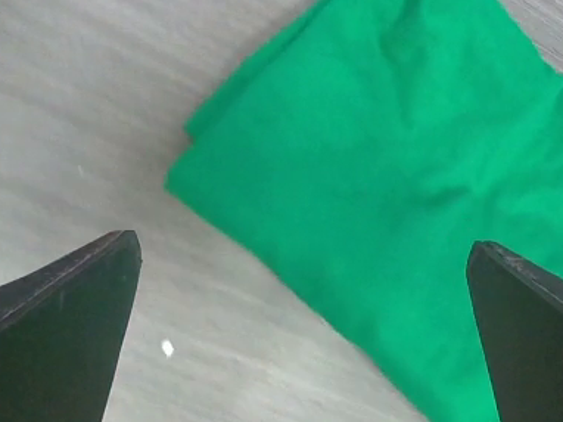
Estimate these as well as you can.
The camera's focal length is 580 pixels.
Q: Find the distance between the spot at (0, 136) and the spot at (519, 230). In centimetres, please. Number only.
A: 26.7
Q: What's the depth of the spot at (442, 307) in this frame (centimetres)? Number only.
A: 29.9
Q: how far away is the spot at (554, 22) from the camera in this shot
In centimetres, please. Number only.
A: 34.2
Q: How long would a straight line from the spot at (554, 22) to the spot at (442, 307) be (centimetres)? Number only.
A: 19.2
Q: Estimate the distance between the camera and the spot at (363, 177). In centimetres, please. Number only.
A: 28.4
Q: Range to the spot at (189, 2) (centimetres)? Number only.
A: 29.2
